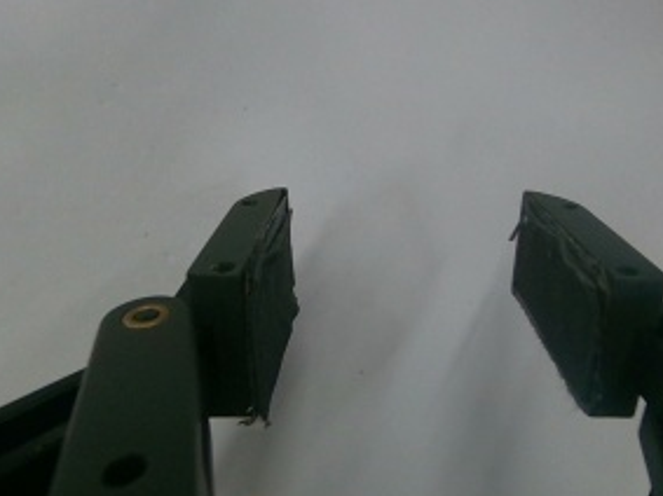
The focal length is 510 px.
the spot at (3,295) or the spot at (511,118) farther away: The spot at (511,118).
